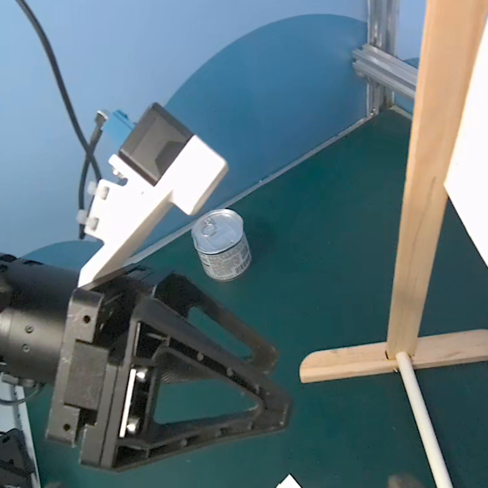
width of the small can at x=221, y=244	7cm
